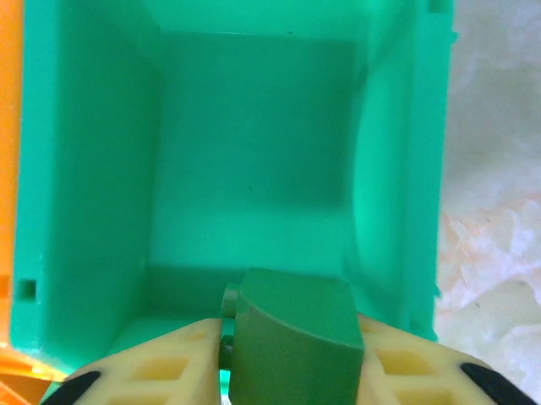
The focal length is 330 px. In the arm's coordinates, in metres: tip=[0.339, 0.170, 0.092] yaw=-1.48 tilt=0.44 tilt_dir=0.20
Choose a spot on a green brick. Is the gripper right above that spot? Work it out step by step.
Green brick: at (292, 330)
Where the gripper would land: (279, 331)
Error right in the picture ≈ 0.004 m
Error up in the picture ≈ 0.010 m
Picture right, in the arm's axes = (cos(yaw), sin(yaw)) = (cos(-1.48), sin(-1.48)) = (0.091, -0.996)
Picture up, in the arm's axes = (-sin(yaw), cos(yaw)) = (0.996, 0.091)
Move = error right × picture right + error up × picture up = 0.004 × (0.091, -0.996) + 0.010 × (0.996, 0.091) = (0.010, -0.003) m
Goal = tip + move = (0.339, 0.170) + (0.010, -0.003) = (0.349, 0.167) m
Length of the move = √(0.010² + (-0.003)²) = 0.010 m
Lined up (within 0.02 m)? 0.010 < 0.02, so yes
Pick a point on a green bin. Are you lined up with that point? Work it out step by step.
Green bin: at (93, 169)
Where the gripper would land: (279, 331)
Error right in the picture ≈ -0.063 m
Error up in the picture ≈ 0.050 m
Picture right, in the arm's axes = (cos(yaw), sin(yaw)) = (cos(-1.48), sin(-1.48)) = (0.091, -0.996)
Picture up, in the arm's axes = (-sin(yaw), cos(yaw)) = (0.996, 0.091)
Move = error right × picture right + error up × picture up = -0.063 × (0.091, -0.996) + 0.050 × (0.996, 0.091) = (0.044, 0.067) m
Goal = tip + move = (0.339, 0.170) + (0.044, 0.067) = (0.383, 0.237) m
Length of the move = √(0.044² + 0.067²) = 0.080 m
Lined up (within 0.02 m)? 0.080 ≥ 0.02, so no
